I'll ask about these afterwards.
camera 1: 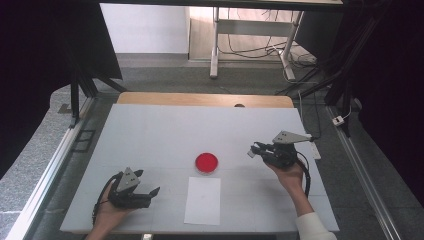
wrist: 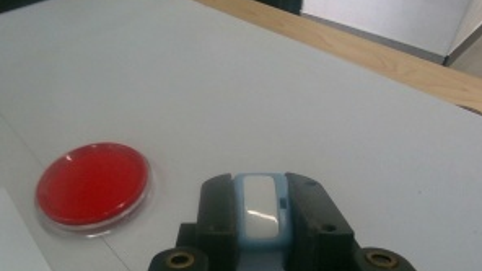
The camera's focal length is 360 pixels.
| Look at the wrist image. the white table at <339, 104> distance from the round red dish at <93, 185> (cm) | 22.1 |
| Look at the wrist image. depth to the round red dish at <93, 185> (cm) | 24.4 |
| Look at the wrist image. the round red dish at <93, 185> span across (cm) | 7.7 |
